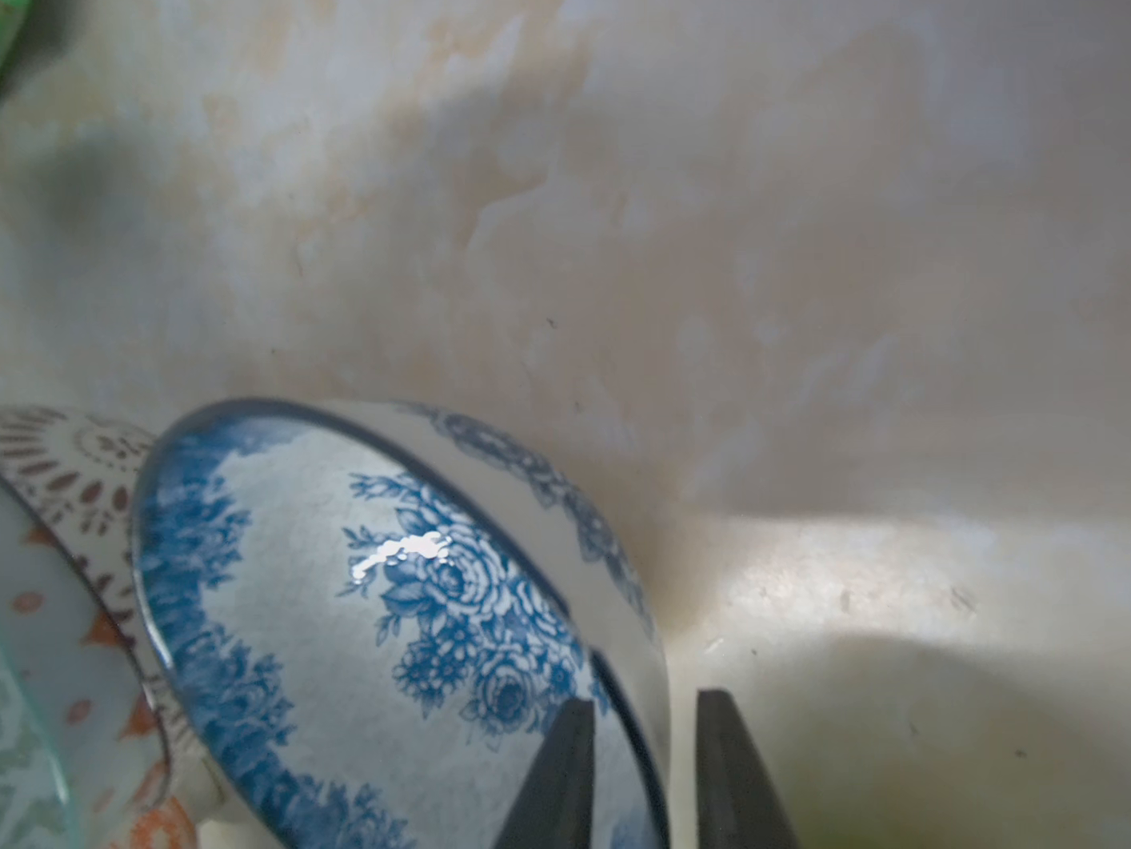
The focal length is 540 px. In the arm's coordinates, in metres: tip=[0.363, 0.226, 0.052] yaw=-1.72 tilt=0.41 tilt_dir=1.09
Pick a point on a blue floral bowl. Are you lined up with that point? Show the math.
Blue floral bowl: pixel (385, 614)
Where the gripper would land: (701, 567)
Offset right in the picture ≈ -0.070 m
Offset up in the picture ≈ -0.013 m
Picture right, in the arm's axes = (cos(yaw), sin(yaw)) = (cos(-1.72), sin(-1.72)) = (-0.149, -0.989)
Picture up, in the arm's axes = (-sin(yaw), cos(yaw)) = (0.989, -0.149)
Move = offset right * picture right + offset up * picture up = -0.070 * (-0.149, -0.989) + (-0.013) * (0.989, -0.149) = (-0.002, 0.071) m
Target = tip + move = (0.363, 0.226) + (-0.002, 0.071) = (0.361, 0.297) m
Length of the move = sqrt((-0.002)^2 + 0.071^2) = 0.071 m
Lined up (within 0.02 m)? 0.071 >= 0.02, so no
